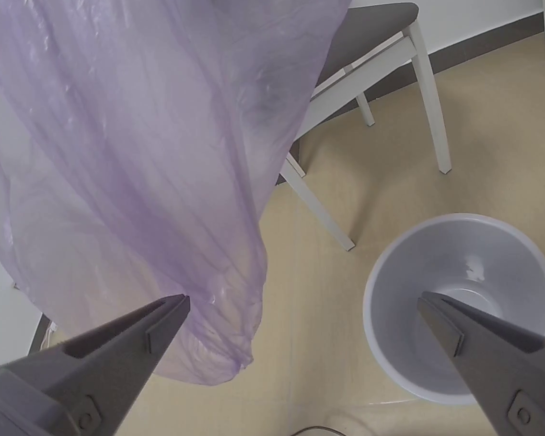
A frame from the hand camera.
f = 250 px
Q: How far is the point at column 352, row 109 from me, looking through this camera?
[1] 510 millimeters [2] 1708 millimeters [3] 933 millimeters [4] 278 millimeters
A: 3
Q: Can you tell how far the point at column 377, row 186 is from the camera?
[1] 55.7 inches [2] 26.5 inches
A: 2
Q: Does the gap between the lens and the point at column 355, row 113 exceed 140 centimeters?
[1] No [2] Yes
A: 1
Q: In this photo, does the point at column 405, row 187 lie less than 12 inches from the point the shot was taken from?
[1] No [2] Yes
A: 1
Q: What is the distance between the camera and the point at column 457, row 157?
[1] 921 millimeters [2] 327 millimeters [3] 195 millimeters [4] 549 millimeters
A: 4
